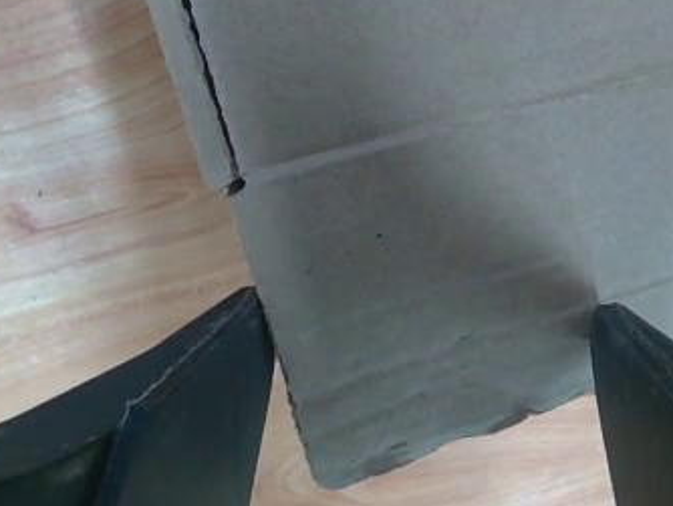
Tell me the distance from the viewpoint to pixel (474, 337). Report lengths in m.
0.144 m

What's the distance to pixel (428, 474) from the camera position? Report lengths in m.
0.234 m

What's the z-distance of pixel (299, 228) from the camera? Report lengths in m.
0.134 m

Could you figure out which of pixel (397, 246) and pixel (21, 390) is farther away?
Pixel (21, 390)

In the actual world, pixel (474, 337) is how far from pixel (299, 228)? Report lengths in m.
0.038 m

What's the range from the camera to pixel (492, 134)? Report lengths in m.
0.134 m

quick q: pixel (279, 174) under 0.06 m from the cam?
No

